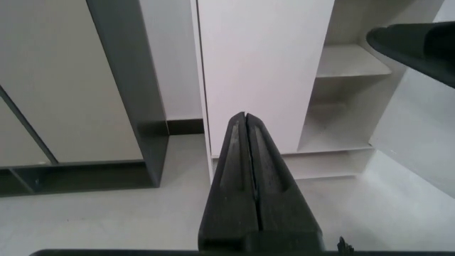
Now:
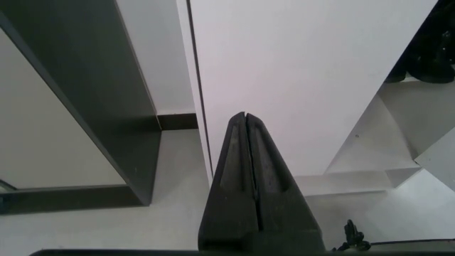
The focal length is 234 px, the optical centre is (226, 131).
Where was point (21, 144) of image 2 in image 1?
[77, 113]
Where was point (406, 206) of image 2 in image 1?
[372, 188]
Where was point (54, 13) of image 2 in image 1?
[117, 25]
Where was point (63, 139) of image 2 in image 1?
[106, 110]
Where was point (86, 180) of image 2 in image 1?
[113, 153]
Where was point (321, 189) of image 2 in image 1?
[301, 174]
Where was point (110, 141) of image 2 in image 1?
[136, 118]
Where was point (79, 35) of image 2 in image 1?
[126, 42]
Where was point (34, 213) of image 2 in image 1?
[61, 194]
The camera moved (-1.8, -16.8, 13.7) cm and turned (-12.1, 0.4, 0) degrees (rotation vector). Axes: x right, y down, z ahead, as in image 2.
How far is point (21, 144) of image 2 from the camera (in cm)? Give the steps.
Same point in image 1: (77, 113)
Lens distortion: small
Without the rotation = (77, 113) rotated by (12.1, -0.4, 0) degrees = (69, 61)
Parallax in y = 61 - 144 = -83 px
Pixels from centre = 61 - 131 = -70 px
Depth = (focal length · move down - pixels from centre · move ahead) / parallax = (234 · (-16.8) - (-70) · 13.7) / (-83) = (-3931.2 - (-959)) / (-83) = -2972.2 / (-83) = 35.8 cm
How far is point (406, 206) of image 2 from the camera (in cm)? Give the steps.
Same point in image 1: (372, 188)
Lens distortion: small
Without the rotation = (372, 188) rotated by (12.1, -0.4, 0) degrees = (366, 137)
Parallax in y = 137 - 206 = -69 px
Pixels from centre = 137 - 131 = 6 px
Depth = (focal length · move down - pixels from centre · move ahead) / parallax = (234 · (-16.8) - 6 · 13.7) / (-69) = (-3931.2 - 82.2) / (-69) = -4013.4 / (-69) = 58.2 cm
